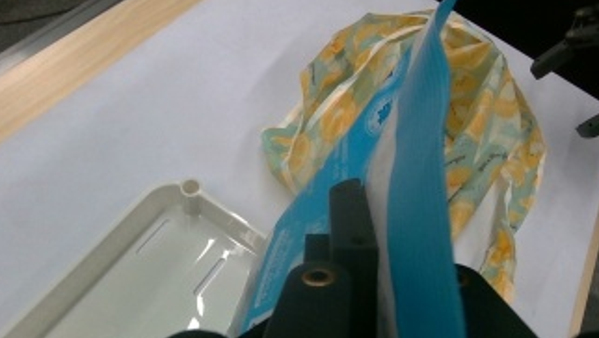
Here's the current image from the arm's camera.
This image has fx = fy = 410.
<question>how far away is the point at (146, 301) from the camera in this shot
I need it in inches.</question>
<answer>12.0 inches.</answer>
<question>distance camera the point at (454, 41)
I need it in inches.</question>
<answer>15.2 inches.</answer>
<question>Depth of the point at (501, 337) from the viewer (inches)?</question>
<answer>2.2 inches.</answer>
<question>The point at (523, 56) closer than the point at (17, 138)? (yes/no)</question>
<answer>No.</answer>
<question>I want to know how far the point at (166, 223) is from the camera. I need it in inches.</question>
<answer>13.2 inches.</answer>
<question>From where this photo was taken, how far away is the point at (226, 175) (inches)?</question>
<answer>14.5 inches.</answer>
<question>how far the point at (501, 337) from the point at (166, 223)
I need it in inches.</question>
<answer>12.2 inches.</answer>
